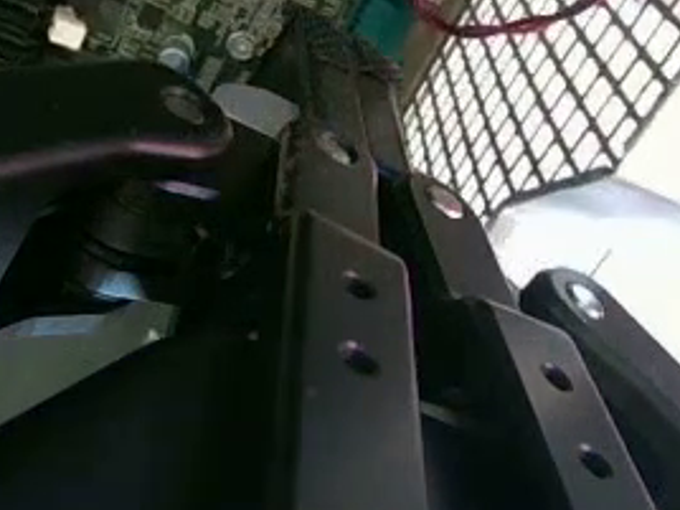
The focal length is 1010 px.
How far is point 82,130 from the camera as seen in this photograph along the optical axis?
0.095 meters

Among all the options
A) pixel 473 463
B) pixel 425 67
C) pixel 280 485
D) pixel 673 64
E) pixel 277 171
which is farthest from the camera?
pixel 425 67

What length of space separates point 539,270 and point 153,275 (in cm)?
5.1

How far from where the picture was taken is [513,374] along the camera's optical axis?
9.4 centimetres

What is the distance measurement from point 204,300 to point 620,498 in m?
0.047

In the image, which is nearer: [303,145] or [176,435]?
[176,435]

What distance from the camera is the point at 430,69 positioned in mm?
223

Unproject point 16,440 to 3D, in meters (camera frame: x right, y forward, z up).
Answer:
(-0.023, 0.071, -0.013)

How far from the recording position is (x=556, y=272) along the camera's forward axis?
125mm

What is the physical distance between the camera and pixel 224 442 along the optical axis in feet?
0.260

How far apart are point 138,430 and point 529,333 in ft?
0.139

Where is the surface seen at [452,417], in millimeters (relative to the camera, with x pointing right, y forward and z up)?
(10, 95, -15)

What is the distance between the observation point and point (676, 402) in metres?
0.109

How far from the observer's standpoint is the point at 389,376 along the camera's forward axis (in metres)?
0.084

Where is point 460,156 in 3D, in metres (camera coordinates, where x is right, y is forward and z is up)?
(0.022, 0.188, 0.019)

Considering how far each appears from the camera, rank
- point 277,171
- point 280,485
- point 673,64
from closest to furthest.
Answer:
point 280,485 < point 277,171 < point 673,64

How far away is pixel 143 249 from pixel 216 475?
0.037m

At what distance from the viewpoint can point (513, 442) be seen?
0.292 feet

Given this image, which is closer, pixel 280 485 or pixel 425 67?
pixel 280 485

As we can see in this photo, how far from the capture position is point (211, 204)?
0.357 feet

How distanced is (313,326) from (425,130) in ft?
0.441

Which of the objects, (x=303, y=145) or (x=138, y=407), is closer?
(x=138, y=407)

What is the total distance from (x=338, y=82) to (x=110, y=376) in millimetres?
71
